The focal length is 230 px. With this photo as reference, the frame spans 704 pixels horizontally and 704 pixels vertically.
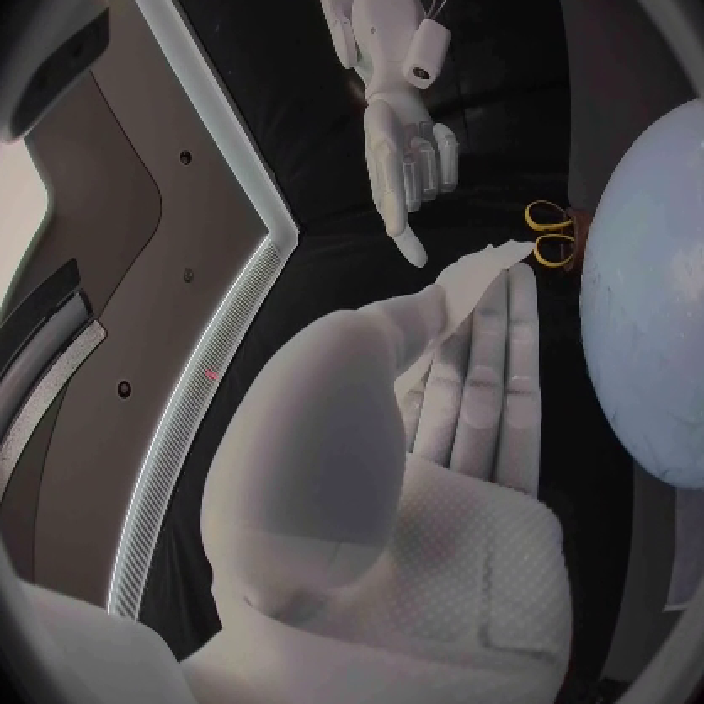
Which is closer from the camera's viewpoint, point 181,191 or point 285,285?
point 181,191

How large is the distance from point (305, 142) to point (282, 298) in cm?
75.8

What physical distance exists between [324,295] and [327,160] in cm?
63.0

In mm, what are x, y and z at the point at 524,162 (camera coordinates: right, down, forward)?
(775, -686, 705)

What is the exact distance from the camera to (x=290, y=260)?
1533mm

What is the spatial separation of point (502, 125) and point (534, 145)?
16.1 cm

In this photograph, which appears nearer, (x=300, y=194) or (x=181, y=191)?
(x=181, y=191)

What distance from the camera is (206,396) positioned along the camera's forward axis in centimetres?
122.1

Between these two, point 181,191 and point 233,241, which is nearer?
point 181,191

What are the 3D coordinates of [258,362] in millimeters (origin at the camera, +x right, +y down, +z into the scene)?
(-508, 49, 1184)

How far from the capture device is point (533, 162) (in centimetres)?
68.0

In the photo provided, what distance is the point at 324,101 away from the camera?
0.863m

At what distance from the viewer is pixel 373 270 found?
1088mm

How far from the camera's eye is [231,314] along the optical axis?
1288 mm

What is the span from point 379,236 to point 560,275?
103.8 cm

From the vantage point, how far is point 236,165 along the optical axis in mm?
1111

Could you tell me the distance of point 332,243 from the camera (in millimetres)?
1378

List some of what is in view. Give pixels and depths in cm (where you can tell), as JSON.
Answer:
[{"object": "balloon", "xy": [672, 300]}, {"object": "yellow-handled scissors", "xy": [548, 238], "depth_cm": 26.1}, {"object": "mask", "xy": [462, 300]}]
